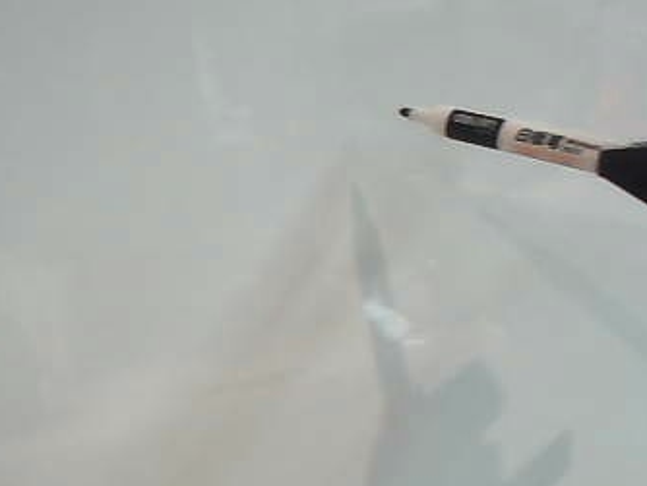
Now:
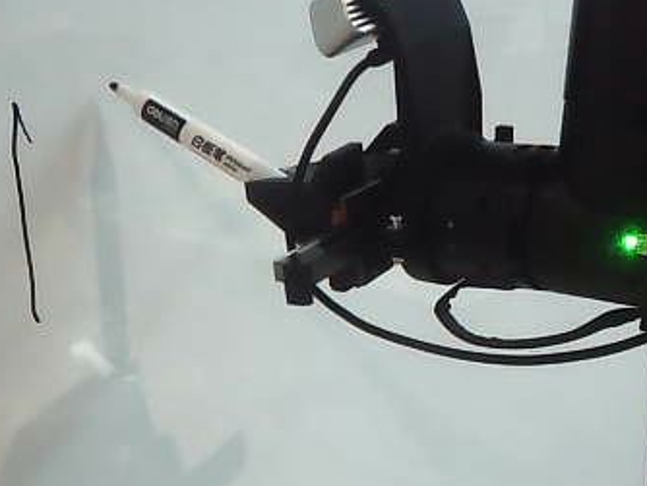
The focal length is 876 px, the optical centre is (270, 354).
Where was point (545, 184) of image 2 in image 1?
moved
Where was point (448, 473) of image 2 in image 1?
out of view
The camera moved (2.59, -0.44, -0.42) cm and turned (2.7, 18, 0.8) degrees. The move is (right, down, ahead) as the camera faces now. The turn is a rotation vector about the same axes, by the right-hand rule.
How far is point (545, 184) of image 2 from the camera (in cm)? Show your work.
Match in image 1: it moved, so can't triangulate
Estimated depth ≈ 32.3 cm
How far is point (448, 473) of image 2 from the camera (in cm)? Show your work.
Match in image 1: out of view, so can't triangulate
Estimated depth ≈ 74.2 cm
